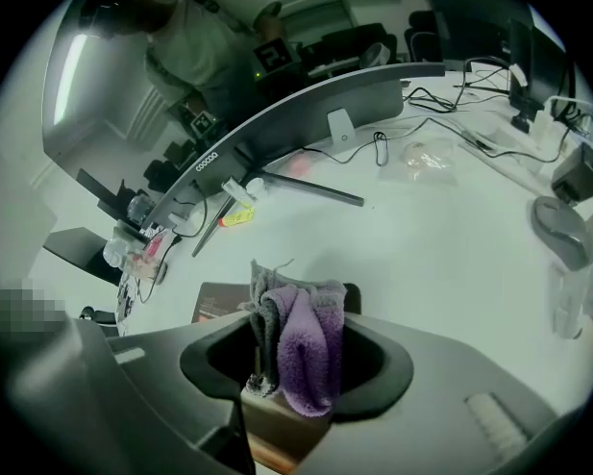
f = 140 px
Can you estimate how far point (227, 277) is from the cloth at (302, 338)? 16.6 centimeters
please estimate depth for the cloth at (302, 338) 6.4 centimeters
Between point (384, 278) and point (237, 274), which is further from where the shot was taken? Point (237, 274)
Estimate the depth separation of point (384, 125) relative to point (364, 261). 7.6 centimeters
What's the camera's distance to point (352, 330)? 6.7 centimeters
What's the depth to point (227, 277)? 19.4 centimeters
